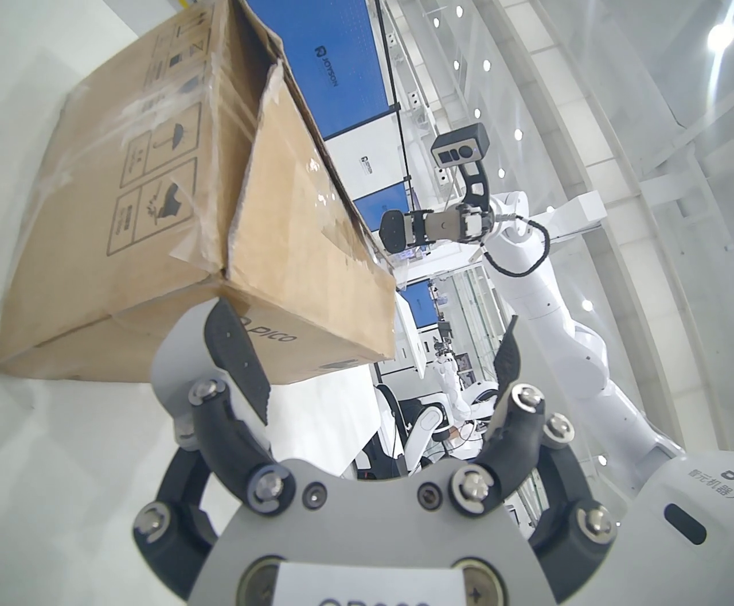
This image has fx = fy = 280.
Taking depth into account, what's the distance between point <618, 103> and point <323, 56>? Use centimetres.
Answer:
503.1
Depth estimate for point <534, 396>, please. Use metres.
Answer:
0.077
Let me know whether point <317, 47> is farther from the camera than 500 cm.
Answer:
No.
